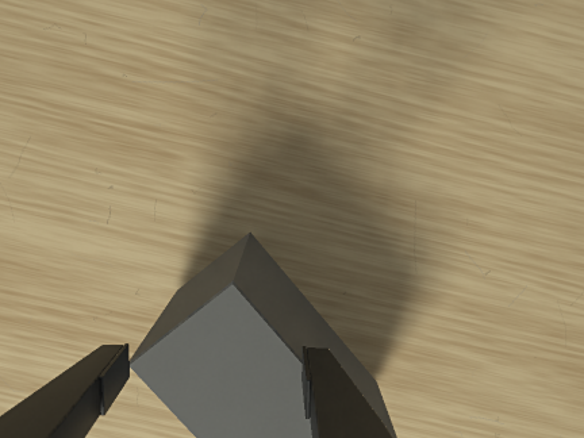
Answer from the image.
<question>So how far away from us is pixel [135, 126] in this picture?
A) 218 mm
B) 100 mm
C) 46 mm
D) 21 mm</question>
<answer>A</answer>
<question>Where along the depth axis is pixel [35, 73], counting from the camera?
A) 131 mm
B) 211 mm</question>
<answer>B</answer>
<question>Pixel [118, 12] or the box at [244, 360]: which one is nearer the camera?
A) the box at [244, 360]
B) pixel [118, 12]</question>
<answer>A</answer>
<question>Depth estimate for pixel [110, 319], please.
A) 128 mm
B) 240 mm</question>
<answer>B</answer>
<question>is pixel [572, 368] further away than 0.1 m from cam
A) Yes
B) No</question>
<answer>A</answer>
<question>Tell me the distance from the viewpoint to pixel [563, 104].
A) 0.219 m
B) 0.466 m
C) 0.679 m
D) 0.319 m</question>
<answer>A</answer>
